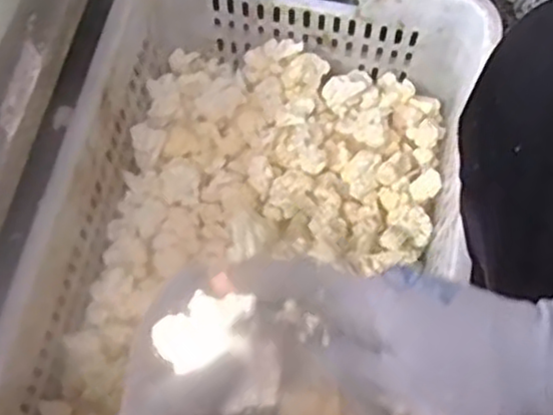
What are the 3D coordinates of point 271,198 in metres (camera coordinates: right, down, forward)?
(-0.004, -0.008, 0.749)

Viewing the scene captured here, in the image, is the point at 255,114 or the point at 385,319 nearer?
the point at 385,319

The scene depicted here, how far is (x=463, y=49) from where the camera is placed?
75.5 centimetres

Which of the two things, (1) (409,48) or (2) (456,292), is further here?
(1) (409,48)

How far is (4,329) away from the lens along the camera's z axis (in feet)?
1.911

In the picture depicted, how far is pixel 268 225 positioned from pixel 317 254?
10.1cm

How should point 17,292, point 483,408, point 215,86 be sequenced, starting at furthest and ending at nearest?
point 215,86
point 17,292
point 483,408

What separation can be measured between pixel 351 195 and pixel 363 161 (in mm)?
37

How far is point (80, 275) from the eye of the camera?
685 millimetres

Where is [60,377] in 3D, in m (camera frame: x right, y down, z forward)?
(-0.191, 0.151, 0.651)

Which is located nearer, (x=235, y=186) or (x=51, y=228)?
(x=51, y=228)

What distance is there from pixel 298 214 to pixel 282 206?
0.018 metres

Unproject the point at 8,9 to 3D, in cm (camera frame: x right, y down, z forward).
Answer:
(-17.8, -13.1, 50.5)

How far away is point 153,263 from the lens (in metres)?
0.712

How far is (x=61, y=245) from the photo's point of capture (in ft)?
2.095

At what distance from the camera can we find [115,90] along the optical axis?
2.319 feet

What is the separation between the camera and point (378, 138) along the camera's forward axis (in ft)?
2.484

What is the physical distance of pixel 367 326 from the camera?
31.5 centimetres

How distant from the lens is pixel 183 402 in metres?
0.320

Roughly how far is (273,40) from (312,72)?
61 millimetres

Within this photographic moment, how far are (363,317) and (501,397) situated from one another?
0.066 metres

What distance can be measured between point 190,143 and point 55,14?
22.0 centimetres

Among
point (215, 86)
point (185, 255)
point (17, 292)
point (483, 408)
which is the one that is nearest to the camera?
point (483, 408)
